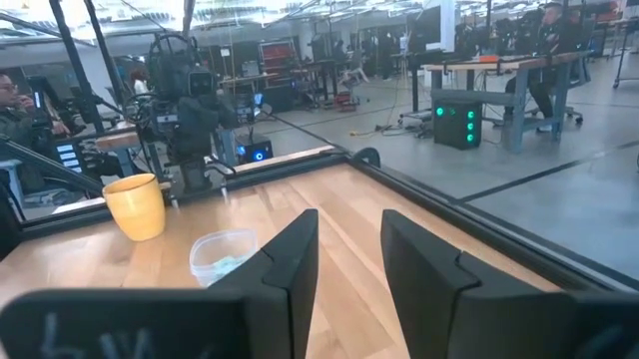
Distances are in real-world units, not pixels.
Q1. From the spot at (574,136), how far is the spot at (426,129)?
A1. Straight line: 157.9 centimeters.

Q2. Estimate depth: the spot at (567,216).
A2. That's 209.2 centimeters.

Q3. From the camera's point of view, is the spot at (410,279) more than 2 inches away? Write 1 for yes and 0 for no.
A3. 1

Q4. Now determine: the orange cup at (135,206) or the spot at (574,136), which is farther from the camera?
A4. The spot at (574,136) is further away.

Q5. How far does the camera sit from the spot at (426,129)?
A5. Looks like 421.0 centimeters.

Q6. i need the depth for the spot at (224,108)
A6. It's about 58.7 centimeters away.

